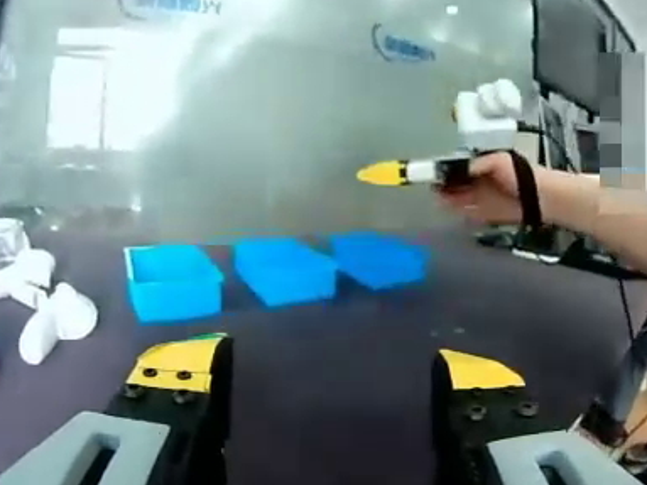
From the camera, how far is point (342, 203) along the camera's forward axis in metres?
0.919

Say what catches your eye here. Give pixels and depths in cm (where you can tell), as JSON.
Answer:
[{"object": "dark worktop", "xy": [340, 365], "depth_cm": 35.3}, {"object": "clear cup", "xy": [0, 242]}]

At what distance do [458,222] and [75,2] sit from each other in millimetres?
1271

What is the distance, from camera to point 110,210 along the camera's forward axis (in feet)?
2.142

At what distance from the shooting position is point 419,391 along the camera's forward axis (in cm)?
30.8

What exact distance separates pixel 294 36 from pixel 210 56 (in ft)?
0.695

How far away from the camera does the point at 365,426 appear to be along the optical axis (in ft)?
0.863

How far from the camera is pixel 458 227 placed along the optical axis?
3.606ft

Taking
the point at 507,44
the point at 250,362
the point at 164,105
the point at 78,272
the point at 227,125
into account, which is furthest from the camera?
the point at 507,44

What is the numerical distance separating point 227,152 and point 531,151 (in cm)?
124.7

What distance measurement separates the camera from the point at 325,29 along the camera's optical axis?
2.520 ft

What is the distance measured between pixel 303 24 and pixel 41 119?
0.638 metres

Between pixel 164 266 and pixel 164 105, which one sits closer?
pixel 164 266

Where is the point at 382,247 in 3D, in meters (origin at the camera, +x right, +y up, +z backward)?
(0.114, -0.011, -0.692)

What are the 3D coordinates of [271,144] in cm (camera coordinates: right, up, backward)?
(-12.0, 22.0, -78.5)

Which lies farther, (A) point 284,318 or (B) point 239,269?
(B) point 239,269

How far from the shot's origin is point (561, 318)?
43.3cm

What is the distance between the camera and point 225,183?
760 millimetres
